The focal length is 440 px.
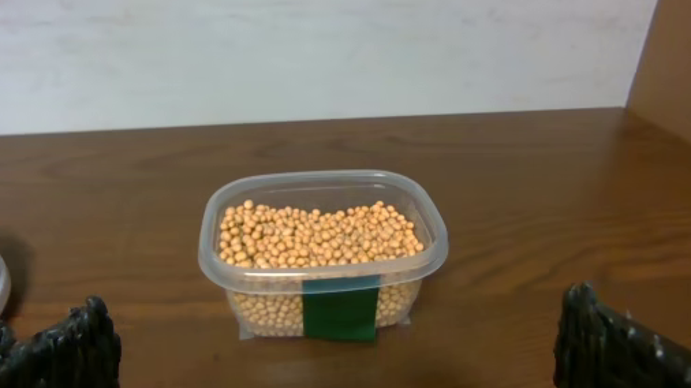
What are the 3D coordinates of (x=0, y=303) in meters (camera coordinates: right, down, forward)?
(-0.241, 0.077, 0.297)

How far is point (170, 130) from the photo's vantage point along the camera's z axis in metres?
0.585

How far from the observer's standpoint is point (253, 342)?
30.3cm

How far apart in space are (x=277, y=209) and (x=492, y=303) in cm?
18.1

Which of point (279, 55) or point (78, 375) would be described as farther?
point (279, 55)

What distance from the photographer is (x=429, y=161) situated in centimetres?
53.9

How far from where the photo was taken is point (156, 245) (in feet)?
1.260

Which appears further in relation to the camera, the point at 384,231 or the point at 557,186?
the point at 557,186

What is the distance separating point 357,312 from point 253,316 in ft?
0.220

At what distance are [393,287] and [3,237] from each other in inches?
14.15

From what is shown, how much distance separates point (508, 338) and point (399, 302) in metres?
0.090

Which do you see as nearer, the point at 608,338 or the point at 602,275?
the point at 608,338

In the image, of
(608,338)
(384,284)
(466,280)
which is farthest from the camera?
(466,280)

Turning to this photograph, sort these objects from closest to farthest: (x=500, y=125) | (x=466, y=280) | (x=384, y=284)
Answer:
(x=384, y=284) < (x=466, y=280) < (x=500, y=125)

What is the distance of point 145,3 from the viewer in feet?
1.667

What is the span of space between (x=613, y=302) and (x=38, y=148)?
2.091 feet

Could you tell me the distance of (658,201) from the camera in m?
0.488

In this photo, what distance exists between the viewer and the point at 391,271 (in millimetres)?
262

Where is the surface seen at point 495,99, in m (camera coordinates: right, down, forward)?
(0.222, -0.142, 0.667)

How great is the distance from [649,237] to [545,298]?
0.159 m

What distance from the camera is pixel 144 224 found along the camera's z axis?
408mm

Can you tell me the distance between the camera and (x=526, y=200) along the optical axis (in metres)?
0.477

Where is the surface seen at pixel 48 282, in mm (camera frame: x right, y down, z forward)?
(-236, 70, 341)
